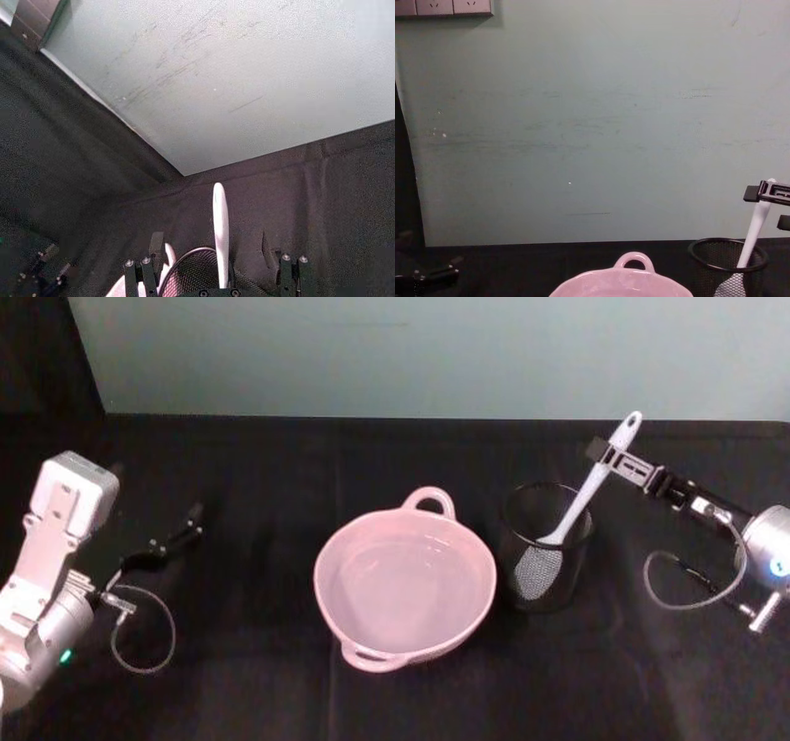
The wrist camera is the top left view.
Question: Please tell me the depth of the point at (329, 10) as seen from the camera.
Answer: 50.9 cm

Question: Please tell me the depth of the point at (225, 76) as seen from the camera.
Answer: 69.7 cm

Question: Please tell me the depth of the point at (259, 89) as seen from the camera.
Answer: 69.5 cm

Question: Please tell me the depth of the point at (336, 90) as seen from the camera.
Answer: 63.2 cm

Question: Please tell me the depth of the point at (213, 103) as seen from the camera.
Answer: 78.0 cm

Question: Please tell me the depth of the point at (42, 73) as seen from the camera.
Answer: 82.6 cm

